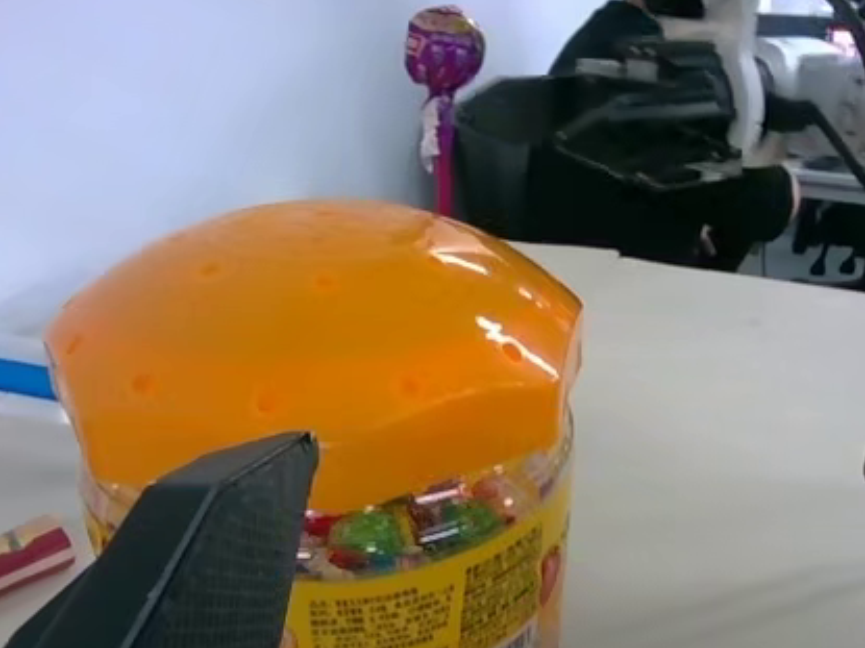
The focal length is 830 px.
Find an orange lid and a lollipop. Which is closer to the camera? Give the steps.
Orange lid: pixel (386, 330), depth ≈ 17.7 cm
Lollipop: pixel (447, 44), depth ≈ 75.9 cm
Depths: 17.7 < 75.9
Answer: orange lid
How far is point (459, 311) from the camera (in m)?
0.184
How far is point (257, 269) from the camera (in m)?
0.189
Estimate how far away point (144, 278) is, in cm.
19.1
